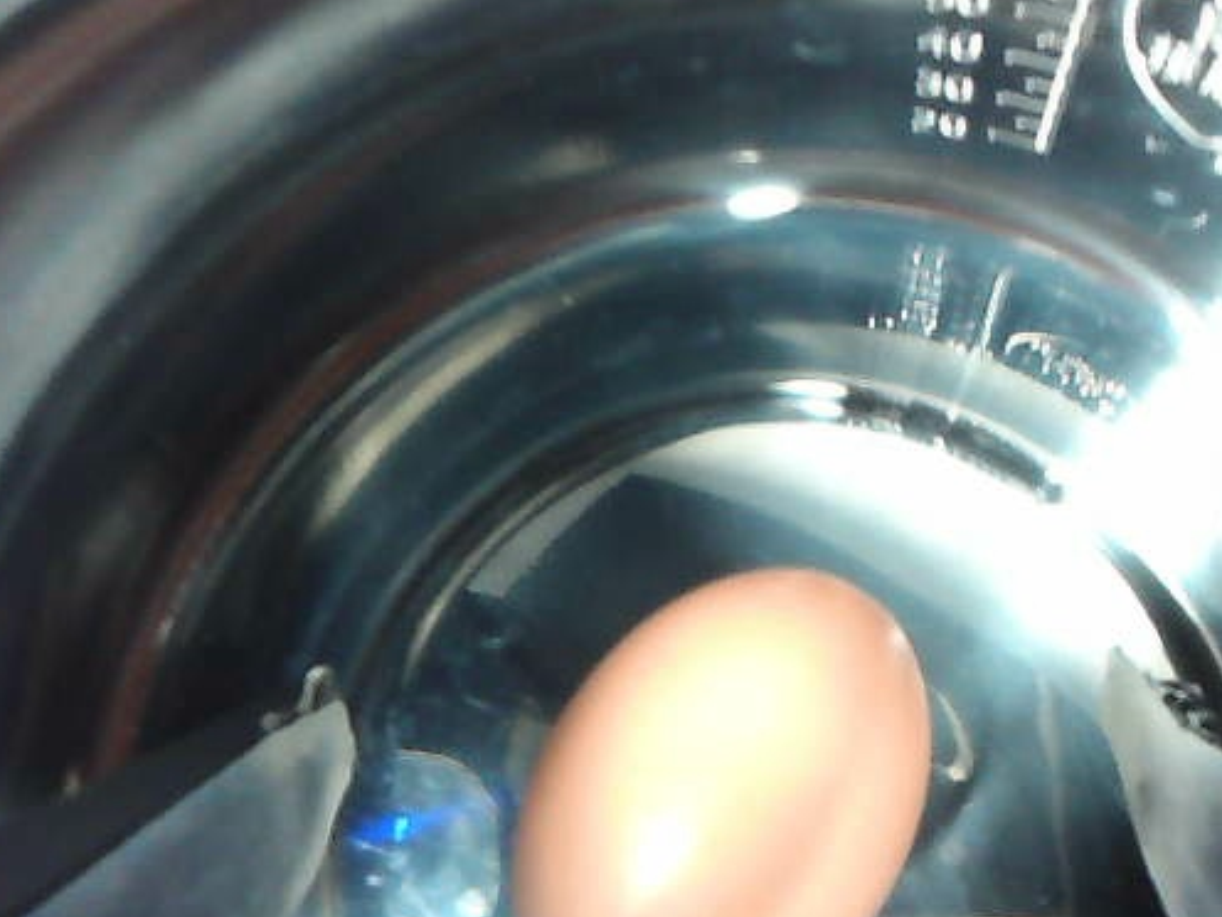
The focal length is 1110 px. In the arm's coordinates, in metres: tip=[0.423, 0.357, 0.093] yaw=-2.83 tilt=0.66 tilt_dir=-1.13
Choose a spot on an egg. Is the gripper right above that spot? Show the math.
Egg: at (723, 799)
Going straight down, the gripper lands at: (736, 701)
Error right in the picture ~ 0.001 m
Error up in the picture ~ -0.011 m
Picture right, in the arm's axes = (cos(yaw), sin(yaw)) = (cos(-2.83), sin(-2.83)) = (-0.952, -0.307)
Picture up, in the arm's axes = (-sin(yaw), cos(yaw)) = (0.307, -0.952)
Move = error right * picture right + error up * picture up = 0.001 * (-0.952, -0.307) + (-0.011) * (0.307, -0.952) = (-0.004, 0.010) m
Target = tip + move = (0.423, 0.357) + (-0.004, 0.010) = (0.419, 0.367) m
Length of the move = sqrt((-0.004)**2 + 0.010**2) = 0.011 m
Lined up (within 0.02 m)? 0.011 < 0.02, so yes
